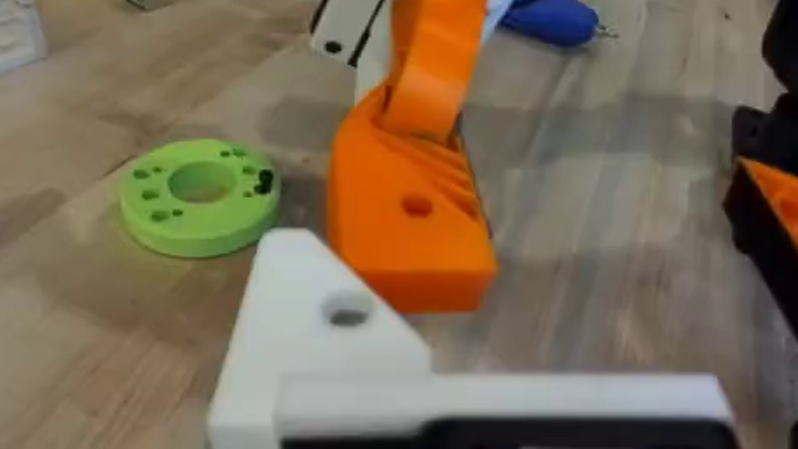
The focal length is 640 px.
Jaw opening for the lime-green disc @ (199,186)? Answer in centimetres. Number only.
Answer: 8.5
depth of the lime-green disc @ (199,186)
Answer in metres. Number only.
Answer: 0.389
